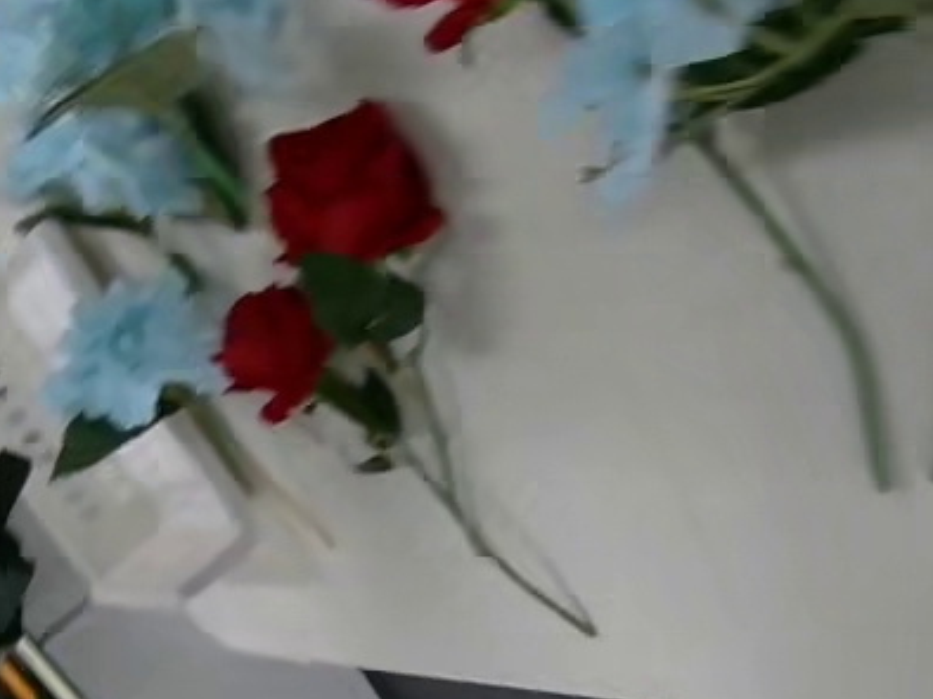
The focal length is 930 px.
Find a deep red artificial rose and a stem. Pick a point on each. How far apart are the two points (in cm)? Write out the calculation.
Deep red artificial rose: at (354, 183), depth ≈ 42.7 cm
Stem: at (872, 411), depth ≈ 37.0 cm
Offset in the image plane ≈ 23.7 cm
Depth offset = 42.7 - 37.0 = 5.7 cm
Distance = √(offset in the image plane² + depth offset²) = √(23.7² + 5.7²) = 24.4 cm
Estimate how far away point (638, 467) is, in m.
0.482
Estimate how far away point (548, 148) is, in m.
0.401
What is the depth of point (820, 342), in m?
0.368
